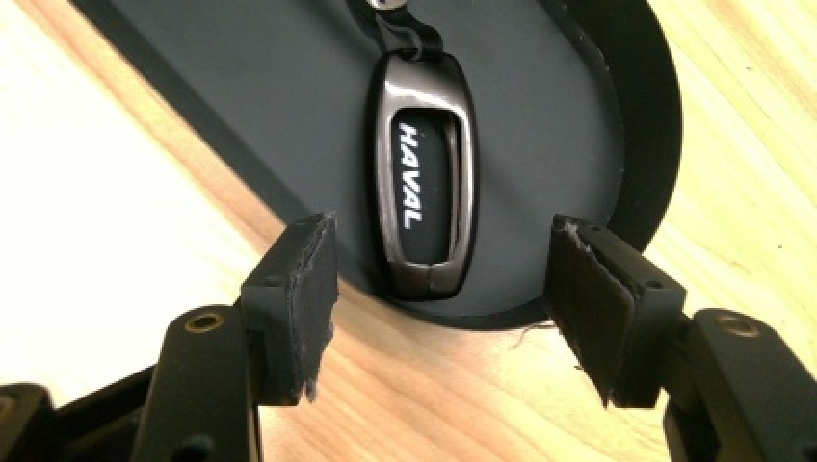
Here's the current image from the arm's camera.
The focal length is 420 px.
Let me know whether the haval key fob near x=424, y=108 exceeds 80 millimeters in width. No.
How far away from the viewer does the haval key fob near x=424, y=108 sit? It's about 6 inches away.
